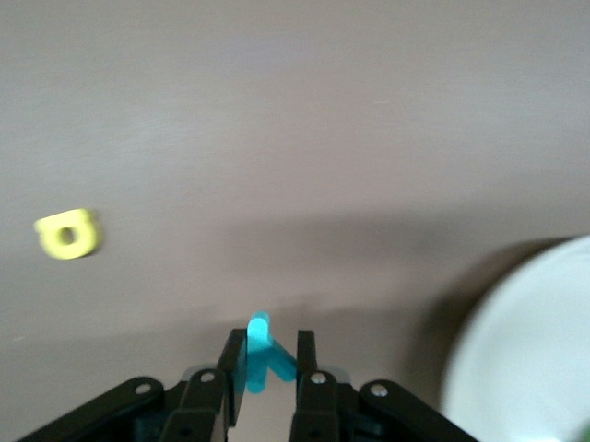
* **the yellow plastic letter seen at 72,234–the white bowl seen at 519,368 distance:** 27.4 cm.
